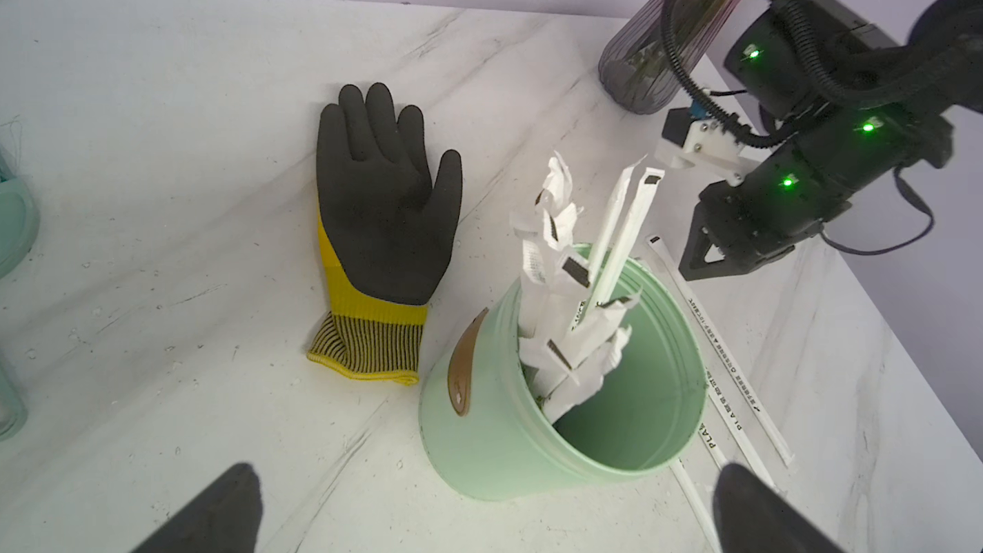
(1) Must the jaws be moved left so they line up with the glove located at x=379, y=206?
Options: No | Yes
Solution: Yes
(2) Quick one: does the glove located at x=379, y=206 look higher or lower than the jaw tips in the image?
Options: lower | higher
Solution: higher
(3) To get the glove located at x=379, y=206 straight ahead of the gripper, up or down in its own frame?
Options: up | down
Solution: down
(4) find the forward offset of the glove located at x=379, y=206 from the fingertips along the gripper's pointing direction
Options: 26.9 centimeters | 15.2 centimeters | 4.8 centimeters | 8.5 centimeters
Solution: 26.9 centimeters
